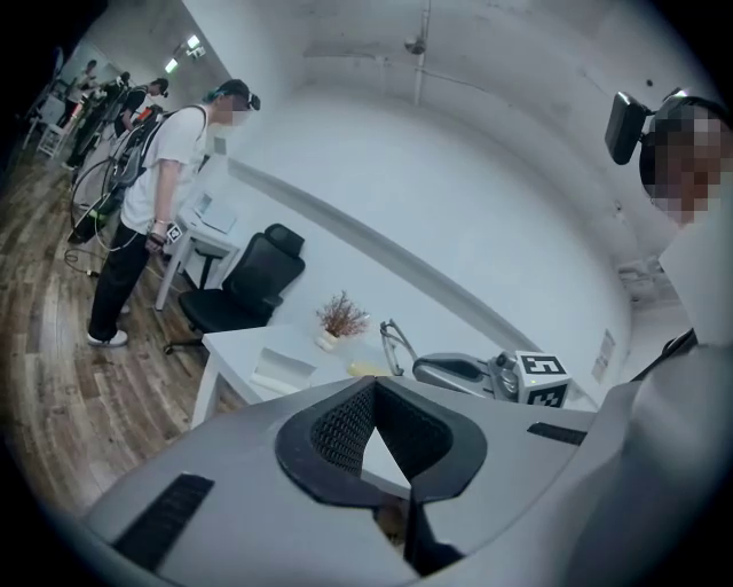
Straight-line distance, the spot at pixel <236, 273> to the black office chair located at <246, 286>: 5.4 inches.
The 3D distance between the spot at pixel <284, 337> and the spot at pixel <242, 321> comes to 26.3 inches.
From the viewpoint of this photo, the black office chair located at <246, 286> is 46.1 inches away.
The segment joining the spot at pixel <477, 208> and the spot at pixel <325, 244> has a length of 48.5 inches.
